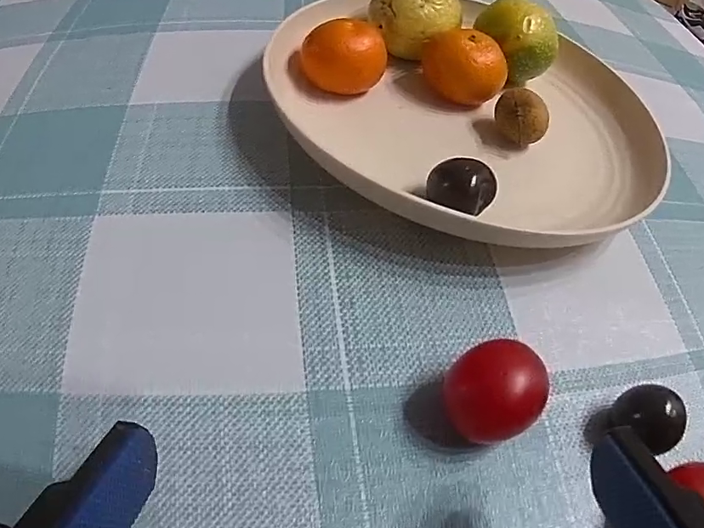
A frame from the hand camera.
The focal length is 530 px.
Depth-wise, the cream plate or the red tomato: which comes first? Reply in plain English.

Measured from the camera, the closer of the cream plate and the red tomato is the red tomato.

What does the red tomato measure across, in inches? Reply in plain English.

The red tomato measures 1.2 inches across.

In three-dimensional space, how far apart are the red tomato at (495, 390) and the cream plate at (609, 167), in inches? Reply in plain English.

The 3D distance between the red tomato and the cream plate comes to 6.3 inches.

